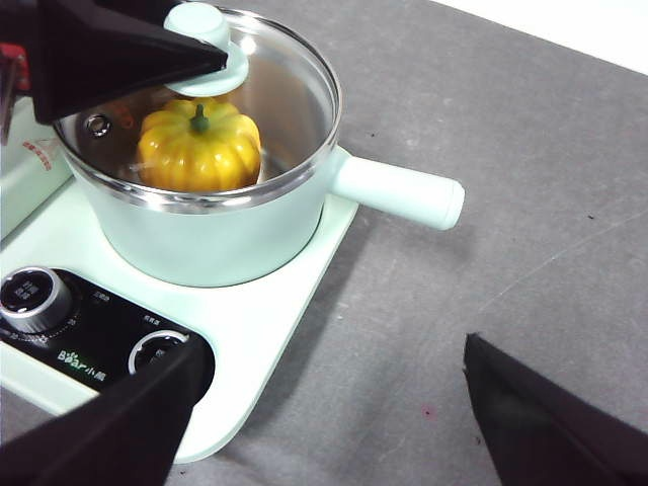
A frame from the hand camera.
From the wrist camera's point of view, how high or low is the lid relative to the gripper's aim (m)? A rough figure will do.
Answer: 0.05 m up in the tool frame.
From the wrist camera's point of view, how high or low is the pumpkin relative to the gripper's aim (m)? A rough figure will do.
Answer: 0.02 m up in the tool frame.
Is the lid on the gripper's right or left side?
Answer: My answer: left.
